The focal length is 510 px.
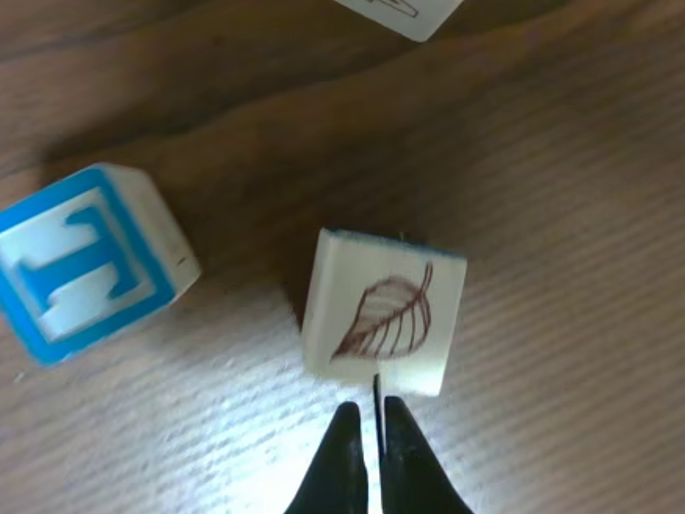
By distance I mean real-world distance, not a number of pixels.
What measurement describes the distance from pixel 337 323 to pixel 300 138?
51 mm

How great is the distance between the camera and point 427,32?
0.402ft

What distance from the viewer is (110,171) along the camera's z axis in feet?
0.32

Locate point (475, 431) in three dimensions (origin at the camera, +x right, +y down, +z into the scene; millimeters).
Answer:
(38, 50, 144)

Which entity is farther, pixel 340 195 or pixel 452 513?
pixel 340 195

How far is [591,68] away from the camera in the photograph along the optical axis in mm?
137

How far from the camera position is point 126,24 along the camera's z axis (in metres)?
0.12

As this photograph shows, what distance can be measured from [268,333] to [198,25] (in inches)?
3.10

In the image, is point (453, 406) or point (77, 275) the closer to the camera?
point (77, 275)

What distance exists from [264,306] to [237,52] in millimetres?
64

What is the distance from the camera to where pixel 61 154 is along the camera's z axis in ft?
0.41

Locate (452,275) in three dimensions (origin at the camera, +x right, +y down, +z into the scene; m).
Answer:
(0.024, 0.004, 0.108)

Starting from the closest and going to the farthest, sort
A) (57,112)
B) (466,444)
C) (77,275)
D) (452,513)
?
(452,513) < (77,275) < (57,112) < (466,444)

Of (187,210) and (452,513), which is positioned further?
(187,210)

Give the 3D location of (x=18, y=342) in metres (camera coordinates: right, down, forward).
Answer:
(-0.081, 0.021, 0.128)

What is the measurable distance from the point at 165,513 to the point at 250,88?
11.4cm

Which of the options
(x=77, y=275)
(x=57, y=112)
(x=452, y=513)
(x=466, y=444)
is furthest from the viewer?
(x=466, y=444)

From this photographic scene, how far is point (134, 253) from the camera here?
9.9 cm

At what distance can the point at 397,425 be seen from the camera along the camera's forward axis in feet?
0.27

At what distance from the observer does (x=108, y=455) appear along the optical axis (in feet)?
0.44

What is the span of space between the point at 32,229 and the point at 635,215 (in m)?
0.15

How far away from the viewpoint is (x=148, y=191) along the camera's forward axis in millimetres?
117
